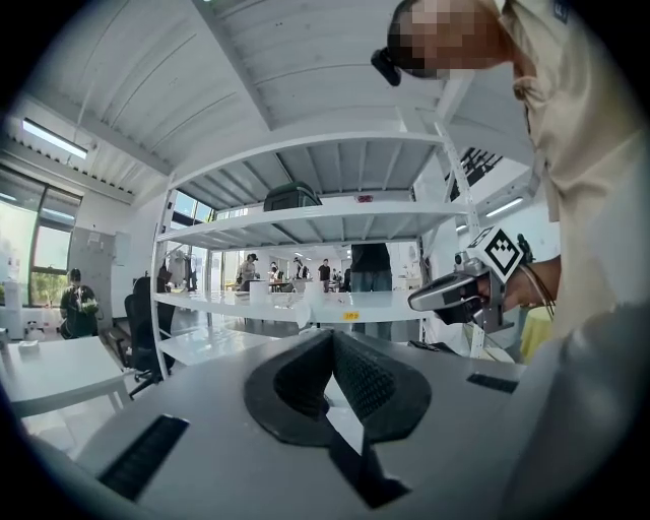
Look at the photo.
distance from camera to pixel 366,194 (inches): 48
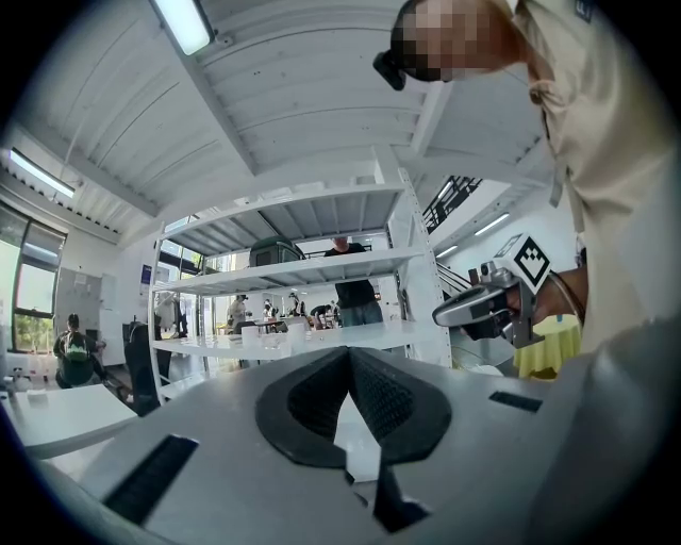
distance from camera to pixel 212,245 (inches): 50
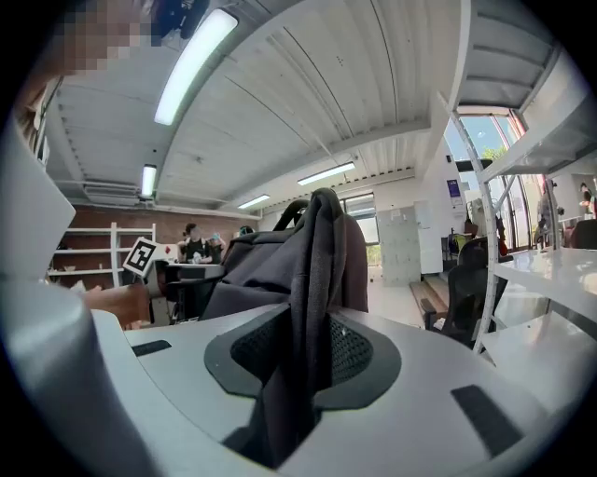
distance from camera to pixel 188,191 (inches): 120
